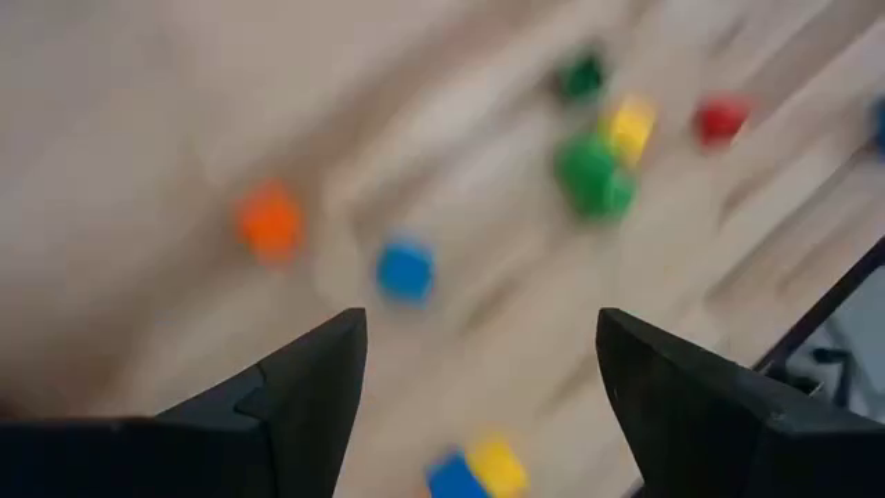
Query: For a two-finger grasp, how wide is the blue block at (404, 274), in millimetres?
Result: 37 millimeters.
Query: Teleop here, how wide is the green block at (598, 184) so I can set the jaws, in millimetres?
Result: 42 millimeters.
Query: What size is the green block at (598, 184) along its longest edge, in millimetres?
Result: 65 millimeters.
